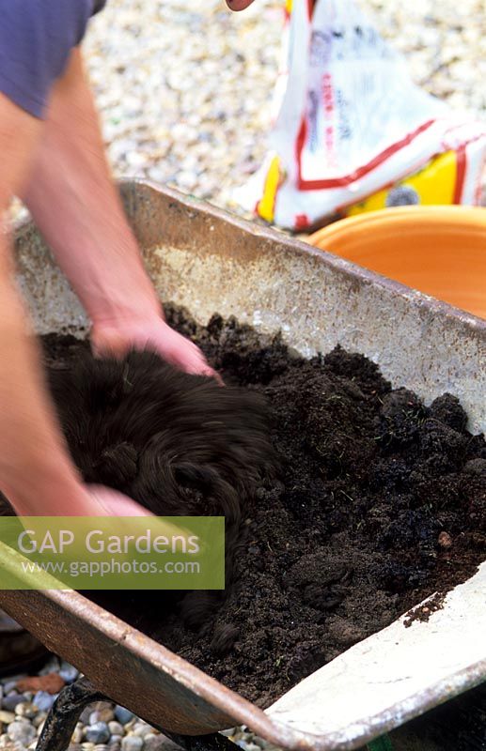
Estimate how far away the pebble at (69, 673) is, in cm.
225.6
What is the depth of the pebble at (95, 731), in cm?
212.1
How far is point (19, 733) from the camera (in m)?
2.12
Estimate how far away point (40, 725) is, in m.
2.16
